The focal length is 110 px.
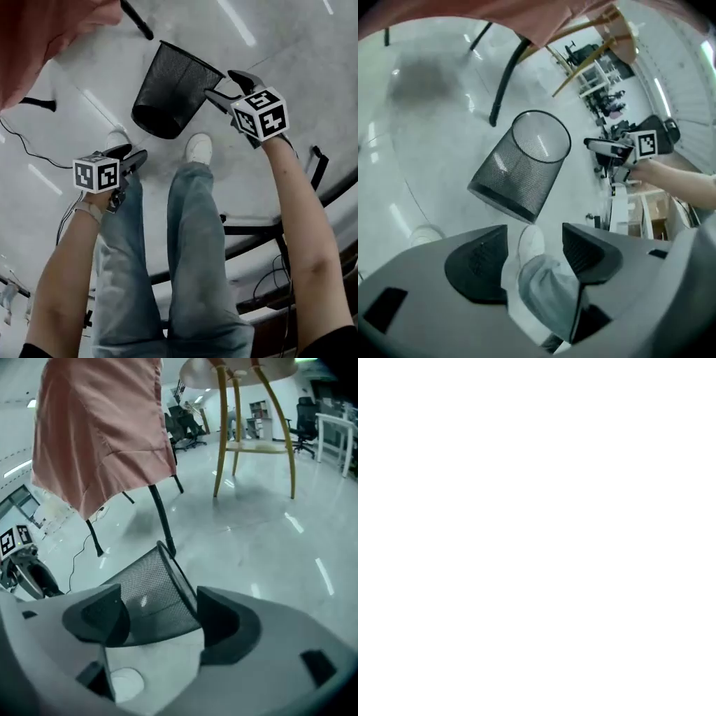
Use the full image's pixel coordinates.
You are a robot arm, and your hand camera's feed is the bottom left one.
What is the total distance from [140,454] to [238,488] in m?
0.656

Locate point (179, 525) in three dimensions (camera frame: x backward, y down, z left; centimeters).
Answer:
(-55.7, -6.4, -0.2)

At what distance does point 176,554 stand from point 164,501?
48.5 cm

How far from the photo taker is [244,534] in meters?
0.423

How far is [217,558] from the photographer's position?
1.265 feet

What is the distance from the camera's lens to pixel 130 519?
28.96 inches

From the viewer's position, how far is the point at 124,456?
20.6 cm

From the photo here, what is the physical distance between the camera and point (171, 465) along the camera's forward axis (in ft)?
1.133

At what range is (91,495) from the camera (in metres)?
0.284

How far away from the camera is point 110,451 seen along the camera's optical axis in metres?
0.183

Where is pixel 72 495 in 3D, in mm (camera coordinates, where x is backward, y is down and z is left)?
(-274, -167, 409)

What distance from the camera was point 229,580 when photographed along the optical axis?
325 mm

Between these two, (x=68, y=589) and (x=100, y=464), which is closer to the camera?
(x=100, y=464)

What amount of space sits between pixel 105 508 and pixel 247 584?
1.444 metres

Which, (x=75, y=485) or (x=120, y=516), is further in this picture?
(x=120, y=516)

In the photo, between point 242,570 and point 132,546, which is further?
point 132,546

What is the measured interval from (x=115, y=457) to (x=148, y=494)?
2.594 ft

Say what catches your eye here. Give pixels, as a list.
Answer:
- wooden-legged stool [255, 429]
- wastebasket [149, 596]
